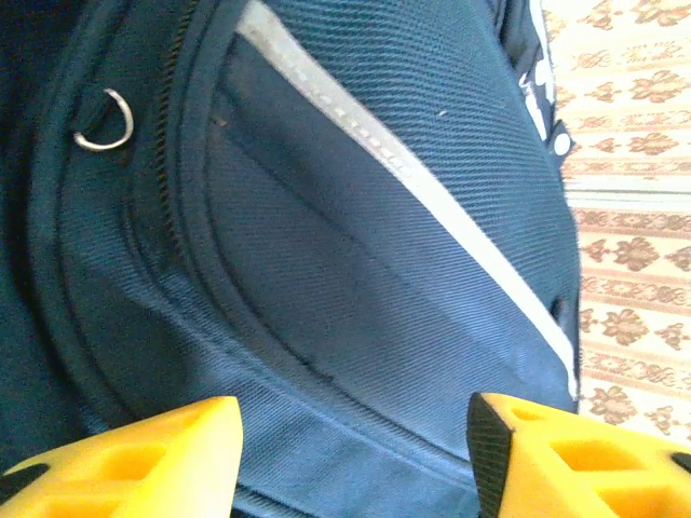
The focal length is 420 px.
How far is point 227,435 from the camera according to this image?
0.271 feet

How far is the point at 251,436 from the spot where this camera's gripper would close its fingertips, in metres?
0.036

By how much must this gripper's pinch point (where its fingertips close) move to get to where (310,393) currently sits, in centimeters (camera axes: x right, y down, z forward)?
(-1.3, 0.3, 2.3)

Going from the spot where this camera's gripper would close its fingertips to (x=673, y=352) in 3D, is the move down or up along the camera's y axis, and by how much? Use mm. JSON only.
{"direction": "down", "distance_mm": 122}

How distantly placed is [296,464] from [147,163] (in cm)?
9.1

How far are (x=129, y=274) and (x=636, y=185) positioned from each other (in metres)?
0.924

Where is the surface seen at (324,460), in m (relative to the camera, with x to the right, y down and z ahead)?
(-0.007, 0.061, 0.126)

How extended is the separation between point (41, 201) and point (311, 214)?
0.203ft

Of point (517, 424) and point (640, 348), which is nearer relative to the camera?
point (517, 424)

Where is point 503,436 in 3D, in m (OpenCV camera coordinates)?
(0.027, 0.031, 0.073)

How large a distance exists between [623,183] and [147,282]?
921mm

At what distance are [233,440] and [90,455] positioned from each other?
0.090 ft

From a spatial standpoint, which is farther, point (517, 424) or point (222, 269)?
point (222, 269)

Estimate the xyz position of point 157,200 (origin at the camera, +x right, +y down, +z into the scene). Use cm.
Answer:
(-4.5, -1.4, 9.9)

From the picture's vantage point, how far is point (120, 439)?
0.071 m

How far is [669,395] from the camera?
0.682 m

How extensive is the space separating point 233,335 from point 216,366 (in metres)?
0.010

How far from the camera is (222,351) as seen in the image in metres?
0.106

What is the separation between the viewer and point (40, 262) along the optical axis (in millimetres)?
94

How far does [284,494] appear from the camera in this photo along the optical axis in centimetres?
12.3

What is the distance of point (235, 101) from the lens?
98mm

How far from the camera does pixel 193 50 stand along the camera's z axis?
0.094 metres

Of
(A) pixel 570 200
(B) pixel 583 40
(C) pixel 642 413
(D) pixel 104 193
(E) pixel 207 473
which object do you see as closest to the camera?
(E) pixel 207 473

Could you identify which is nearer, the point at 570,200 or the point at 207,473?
the point at 207,473

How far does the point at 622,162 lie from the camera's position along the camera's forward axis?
2.421 feet

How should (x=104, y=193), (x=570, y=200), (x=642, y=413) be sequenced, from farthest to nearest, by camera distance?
(x=570, y=200) → (x=642, y=413) → (x=104, y=193)

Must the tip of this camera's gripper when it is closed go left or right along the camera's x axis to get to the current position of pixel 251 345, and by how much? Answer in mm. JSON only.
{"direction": "left", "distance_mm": 27}
